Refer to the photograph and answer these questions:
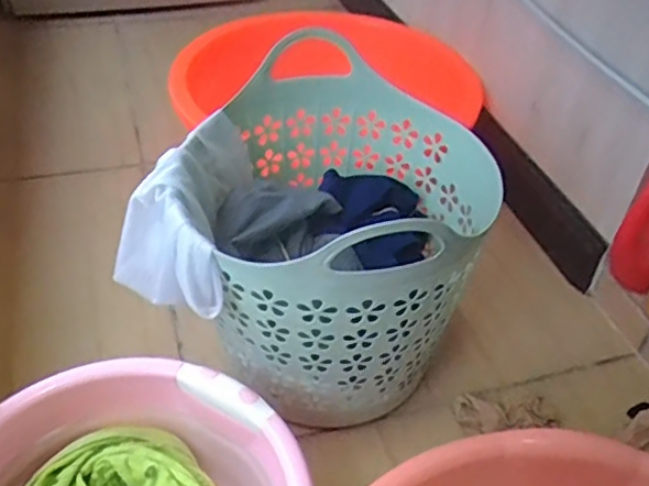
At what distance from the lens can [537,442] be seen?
0.610m

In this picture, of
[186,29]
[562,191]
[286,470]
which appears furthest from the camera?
[186,29]

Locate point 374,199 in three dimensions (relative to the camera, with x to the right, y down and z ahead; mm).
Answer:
(60, -52, 810)

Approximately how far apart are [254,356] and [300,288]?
0.516 feet

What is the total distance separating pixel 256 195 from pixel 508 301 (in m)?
0.468

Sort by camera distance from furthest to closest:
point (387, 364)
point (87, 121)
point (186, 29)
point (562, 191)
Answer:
point (186, 29) > point (87, 121) > point (562, 191) > point (387, 364)

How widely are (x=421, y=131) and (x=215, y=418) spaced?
0.443m

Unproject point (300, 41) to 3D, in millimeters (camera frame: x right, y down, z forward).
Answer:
(-29, -248, 830)

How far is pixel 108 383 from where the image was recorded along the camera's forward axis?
0.693 m

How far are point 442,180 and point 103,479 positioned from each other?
1.724ft

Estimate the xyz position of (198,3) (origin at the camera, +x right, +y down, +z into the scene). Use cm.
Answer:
(-34.4, -65.4, 184.4)

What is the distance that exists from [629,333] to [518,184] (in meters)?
0.310

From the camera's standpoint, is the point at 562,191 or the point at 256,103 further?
the point at 562,191

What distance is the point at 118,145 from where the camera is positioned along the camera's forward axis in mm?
1278

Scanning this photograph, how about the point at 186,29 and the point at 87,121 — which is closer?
the point at 87,121

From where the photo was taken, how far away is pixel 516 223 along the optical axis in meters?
1.106

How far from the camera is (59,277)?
99.2cm

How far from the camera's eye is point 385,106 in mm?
888

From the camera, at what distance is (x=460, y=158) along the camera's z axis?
831 millimetres

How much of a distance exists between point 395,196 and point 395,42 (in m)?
0.639

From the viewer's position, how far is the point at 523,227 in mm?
1112

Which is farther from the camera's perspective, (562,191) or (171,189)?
(562,191)

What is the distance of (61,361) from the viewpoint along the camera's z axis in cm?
89.3
